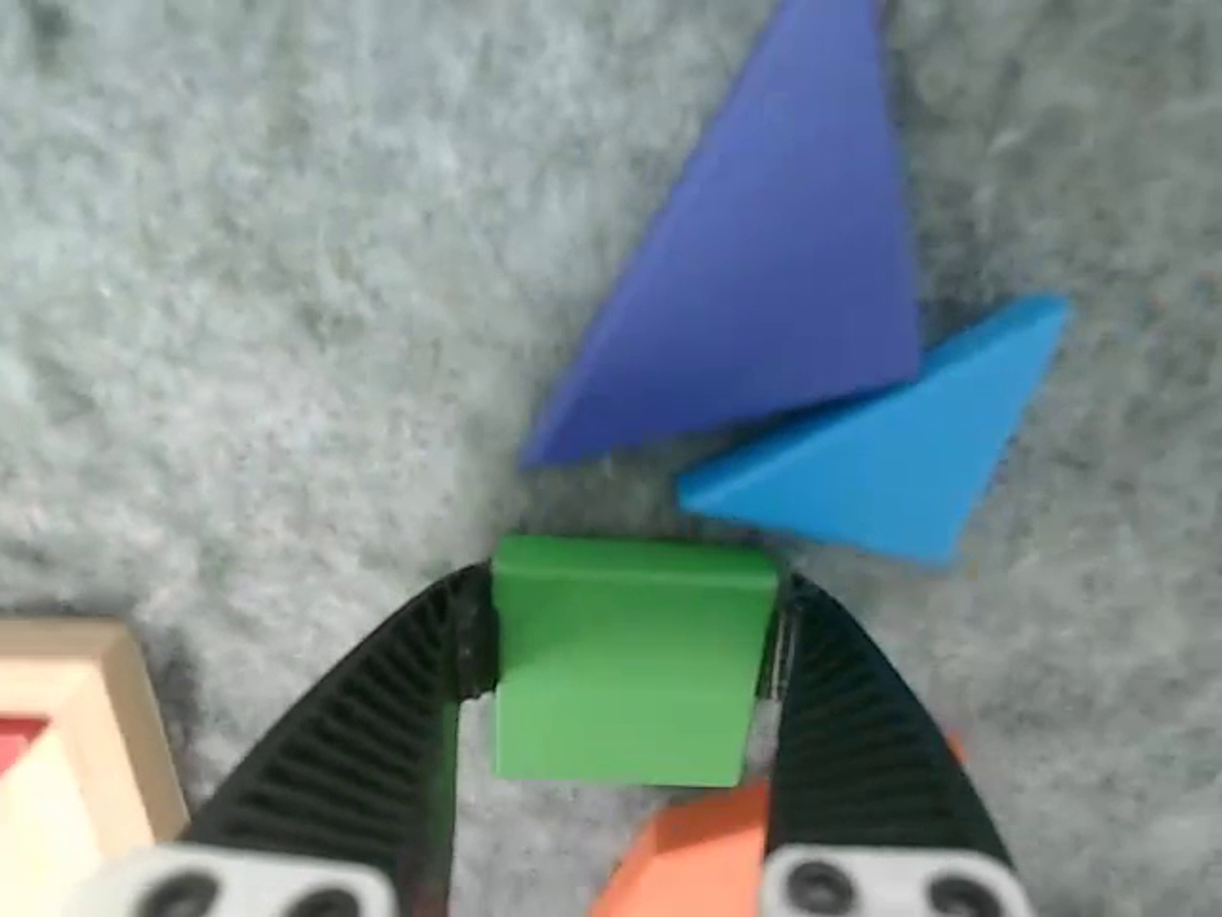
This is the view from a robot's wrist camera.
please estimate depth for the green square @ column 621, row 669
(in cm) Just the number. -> 11.2
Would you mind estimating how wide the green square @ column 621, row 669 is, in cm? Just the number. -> 3.6
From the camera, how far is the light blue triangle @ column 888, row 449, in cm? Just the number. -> 10.2
